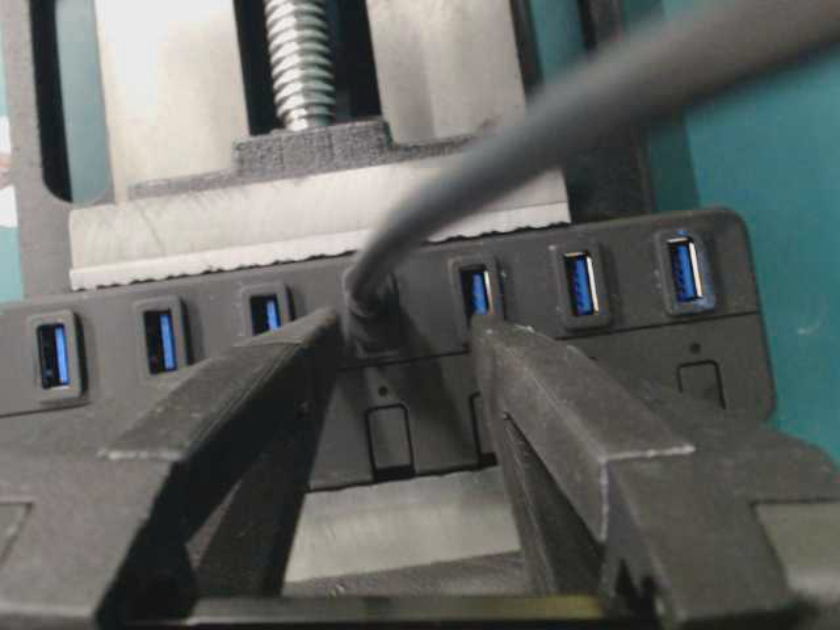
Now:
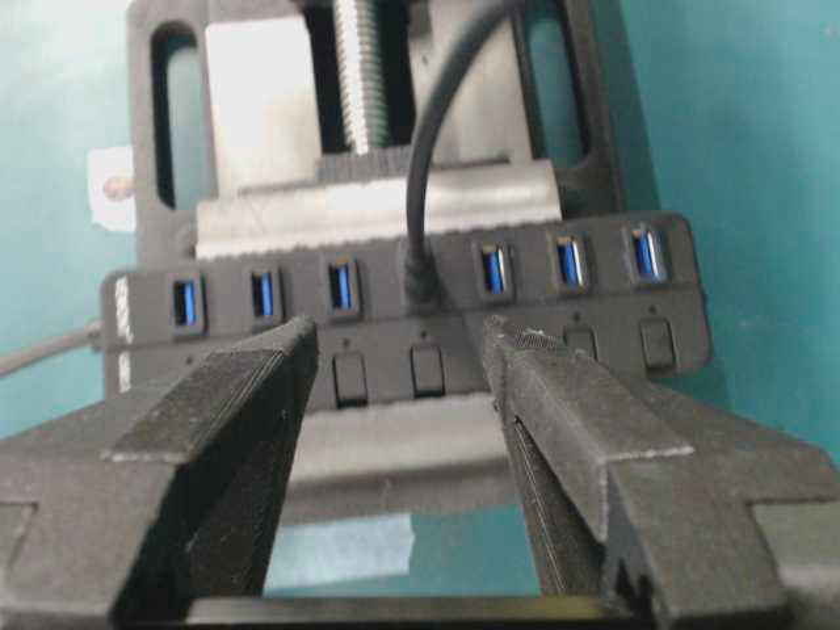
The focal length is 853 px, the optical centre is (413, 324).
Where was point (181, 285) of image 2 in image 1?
[49, 329]
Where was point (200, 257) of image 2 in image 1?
[75, 289]
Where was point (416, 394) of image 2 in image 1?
[375, 475]
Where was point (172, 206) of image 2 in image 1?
[68, 200]
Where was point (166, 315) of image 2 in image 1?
[29, 373]
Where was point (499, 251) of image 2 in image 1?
[485, 271]
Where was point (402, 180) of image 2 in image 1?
[351, 170]
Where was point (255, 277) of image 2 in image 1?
[149, 316]
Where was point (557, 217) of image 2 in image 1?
[564, 219]
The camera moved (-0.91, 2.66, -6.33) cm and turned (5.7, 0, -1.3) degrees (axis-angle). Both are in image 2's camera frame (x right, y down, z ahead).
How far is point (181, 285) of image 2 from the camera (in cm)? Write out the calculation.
Match in image 1: (49, 329)
Lens distortion: small
Without the rotation = (49, 329) rotated by (-5.7, 0, 1.3) degrees = (46, 406)
Parallax in x = 46 - 181 = -135 px
Pixels from centre = 46 - 413 = -367 px
Depth = (focal length * move right - pixels from centre * move ahead) / parallax = (853 * (-0.91) - (-367) * (-6.33)) / (-135) = (-776.23 - 2323.11) / (-135) = -3099.34 / (-135) = 23.0 cm
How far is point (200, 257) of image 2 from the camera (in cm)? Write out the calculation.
Match in image 1: (75, 289)
Lens distortion: small
Without the rotation = (75, 289) rotated by (-5.7, 0, 1.3) degrees = (75, 366)
Parallax in x = 75 - 200 = -125 px
Pixels from centre = 75 - 413 = -338 px
Depth = (focal length * move right - pixels from centre * move ahead) / parallax = (853 * (-0.91) - (-338) * (-6.33)) / (-125) = (-776.23 - 2139.54) / (-125) = -2915.77 / (-125) = 23.3 cm
